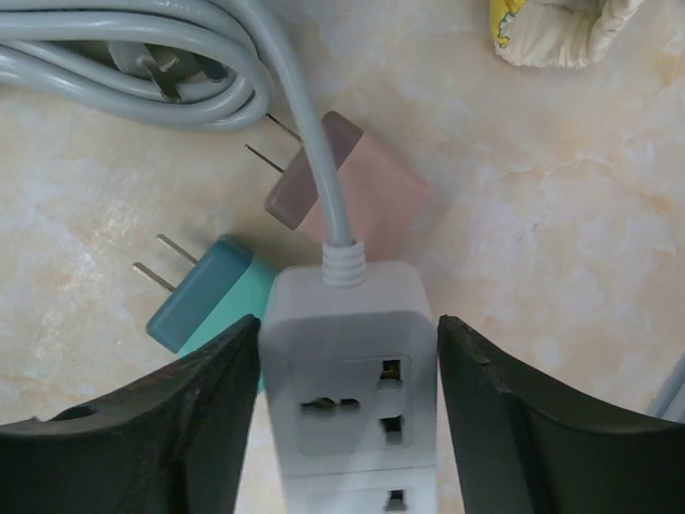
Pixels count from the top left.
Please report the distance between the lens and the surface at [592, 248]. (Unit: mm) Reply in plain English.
The camera sees the surface at [592, 248] at a depth of 203 mm.
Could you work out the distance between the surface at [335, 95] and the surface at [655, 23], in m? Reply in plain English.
As the crow flies, the surface at [335, 95] to the surface at [655, 23] is 0.144 m.
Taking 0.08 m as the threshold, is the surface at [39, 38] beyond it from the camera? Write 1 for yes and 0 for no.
1
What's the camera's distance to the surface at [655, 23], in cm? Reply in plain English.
The camera sees the surface at [655, 23] at a depth of 19.1 cm.
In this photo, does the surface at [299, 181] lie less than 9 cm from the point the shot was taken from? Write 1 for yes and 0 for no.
0
